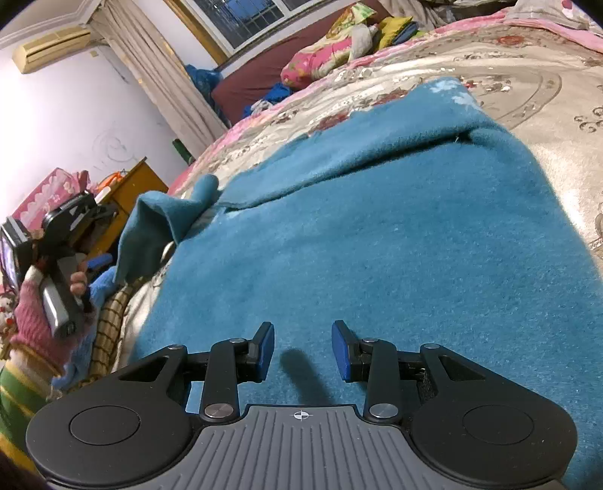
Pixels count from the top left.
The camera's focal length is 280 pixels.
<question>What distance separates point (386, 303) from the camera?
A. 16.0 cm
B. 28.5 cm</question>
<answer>A. 16.0 cm</answer>
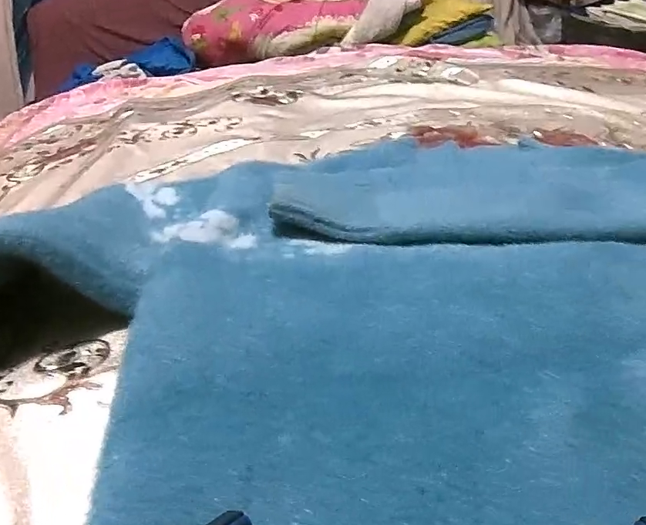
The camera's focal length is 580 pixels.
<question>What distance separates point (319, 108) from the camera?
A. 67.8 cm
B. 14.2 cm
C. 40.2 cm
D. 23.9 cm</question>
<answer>A. 67.8 cm</answer>
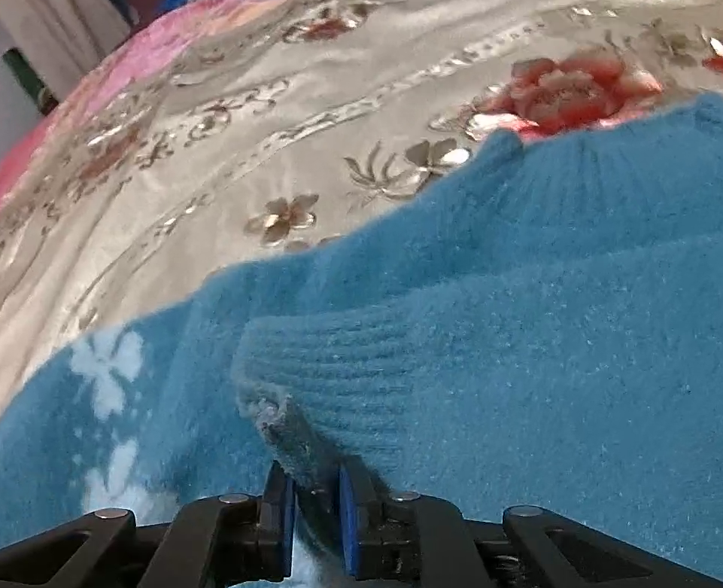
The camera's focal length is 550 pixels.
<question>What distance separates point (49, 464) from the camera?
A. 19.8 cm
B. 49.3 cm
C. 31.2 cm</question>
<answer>A. 19.8 cm</answer>
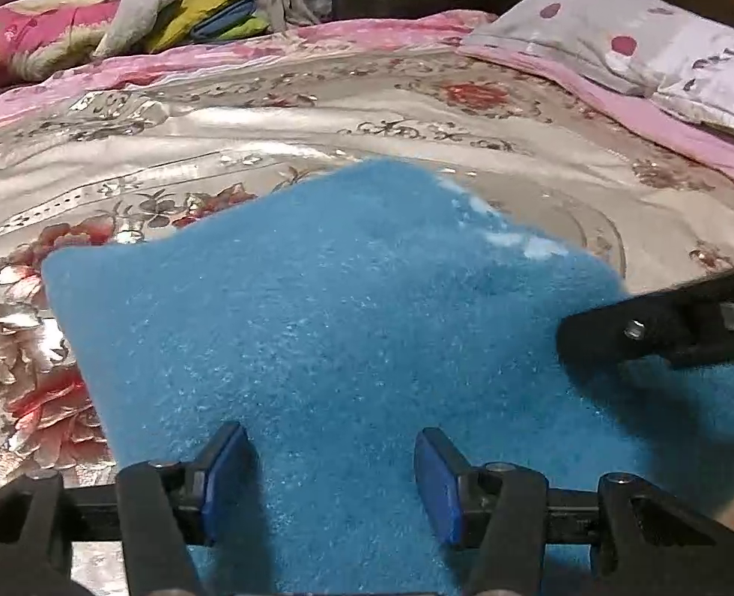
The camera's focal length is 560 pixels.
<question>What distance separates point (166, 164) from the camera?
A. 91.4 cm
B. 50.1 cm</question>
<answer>B. 50.1 cm</answer>
